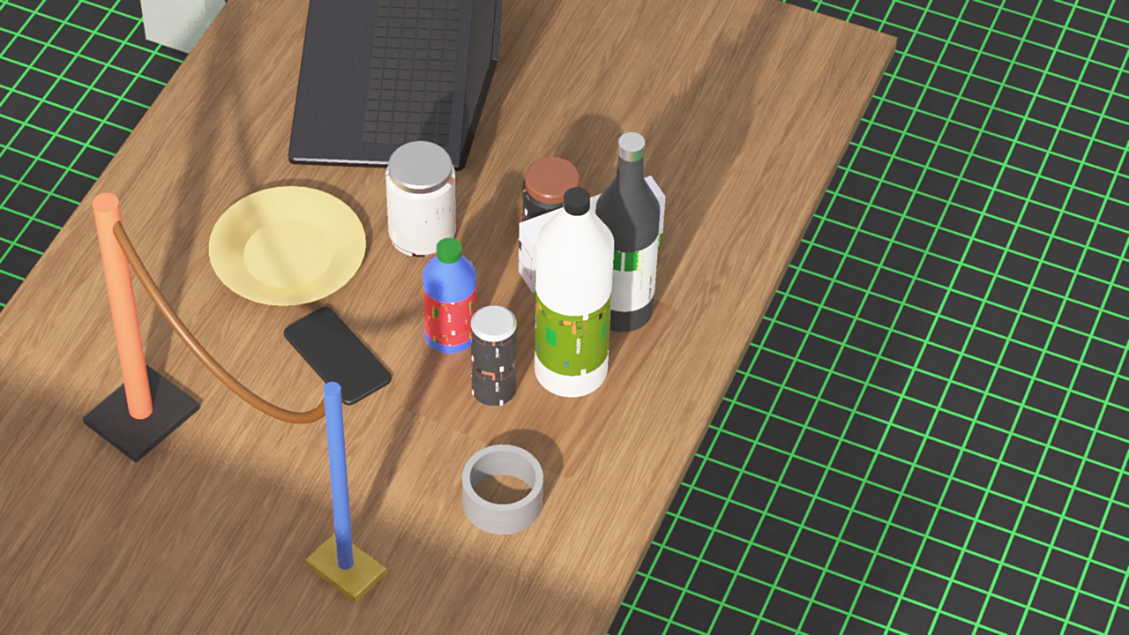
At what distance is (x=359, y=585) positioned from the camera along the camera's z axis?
119.59 inches

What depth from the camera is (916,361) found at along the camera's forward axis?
422.1 centimetres

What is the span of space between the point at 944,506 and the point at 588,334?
3.569 ft

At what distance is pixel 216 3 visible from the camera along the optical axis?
178.48 inches

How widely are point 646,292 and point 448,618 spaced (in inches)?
19.15

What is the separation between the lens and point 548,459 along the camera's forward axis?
3169mm

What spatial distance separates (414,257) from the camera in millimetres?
3361

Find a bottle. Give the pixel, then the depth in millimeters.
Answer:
[573, 298], 3083 millimeters

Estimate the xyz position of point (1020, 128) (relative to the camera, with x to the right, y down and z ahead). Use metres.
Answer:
(0.765, -0.318, 4.537)

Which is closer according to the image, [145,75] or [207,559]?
[207,559]

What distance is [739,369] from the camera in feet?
13.793

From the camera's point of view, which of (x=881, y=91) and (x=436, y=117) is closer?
(x=436, y=117)

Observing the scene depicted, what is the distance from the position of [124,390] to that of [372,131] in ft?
1.658

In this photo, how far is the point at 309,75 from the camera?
11.601ft

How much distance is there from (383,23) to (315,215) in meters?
0.344

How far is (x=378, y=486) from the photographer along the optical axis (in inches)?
123.67

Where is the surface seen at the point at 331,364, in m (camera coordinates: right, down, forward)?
(-0.280, 0.057, 3.242)

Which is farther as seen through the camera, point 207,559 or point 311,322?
point 311,322
